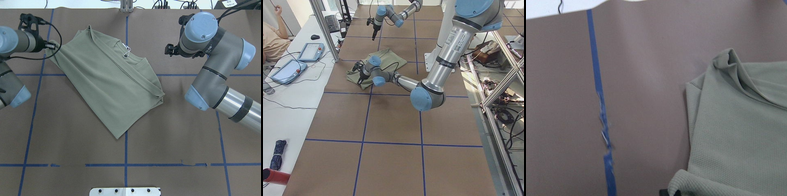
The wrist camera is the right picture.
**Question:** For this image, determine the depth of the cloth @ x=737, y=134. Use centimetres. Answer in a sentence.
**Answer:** It's 24.1 cm away.

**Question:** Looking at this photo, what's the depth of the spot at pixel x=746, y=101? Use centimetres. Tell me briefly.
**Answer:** Roughly 26.7 cm from the viewpoint.

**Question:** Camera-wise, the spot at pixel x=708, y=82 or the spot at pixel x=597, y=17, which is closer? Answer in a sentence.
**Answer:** The spot at pixel x=708, y=82 is nearer.

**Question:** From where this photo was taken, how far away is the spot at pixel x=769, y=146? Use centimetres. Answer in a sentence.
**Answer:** It's about 23.1 cm away.

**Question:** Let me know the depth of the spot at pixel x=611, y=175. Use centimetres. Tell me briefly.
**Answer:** Somewhere near 22.0 cm.

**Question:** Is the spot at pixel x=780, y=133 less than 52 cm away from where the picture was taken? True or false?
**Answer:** true

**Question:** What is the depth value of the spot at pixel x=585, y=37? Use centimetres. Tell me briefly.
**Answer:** Roughly 33.8 cm.

